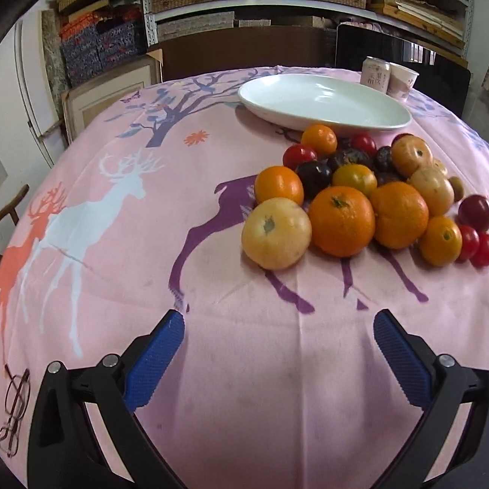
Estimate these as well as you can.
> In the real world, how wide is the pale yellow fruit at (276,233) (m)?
0.042 m wide.
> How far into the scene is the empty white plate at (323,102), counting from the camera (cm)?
Around 32.2 cm.
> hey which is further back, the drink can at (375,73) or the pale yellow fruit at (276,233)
It would be the drink can.
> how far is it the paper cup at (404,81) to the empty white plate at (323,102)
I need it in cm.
Around 24.5 cm.
